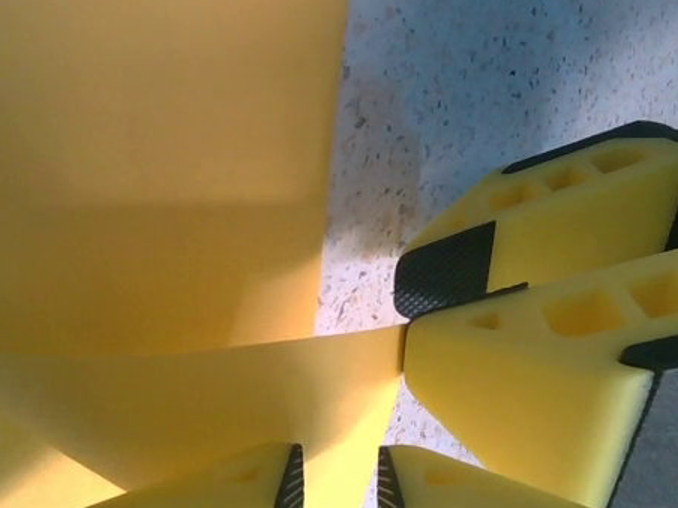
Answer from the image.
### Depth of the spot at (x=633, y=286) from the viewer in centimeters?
9.1

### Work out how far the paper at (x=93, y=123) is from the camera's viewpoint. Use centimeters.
8.5

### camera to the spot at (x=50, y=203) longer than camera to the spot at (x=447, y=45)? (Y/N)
N

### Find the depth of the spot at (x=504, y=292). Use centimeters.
10.0

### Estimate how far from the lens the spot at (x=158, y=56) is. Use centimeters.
8.9

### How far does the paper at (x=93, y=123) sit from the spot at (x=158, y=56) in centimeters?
1.4

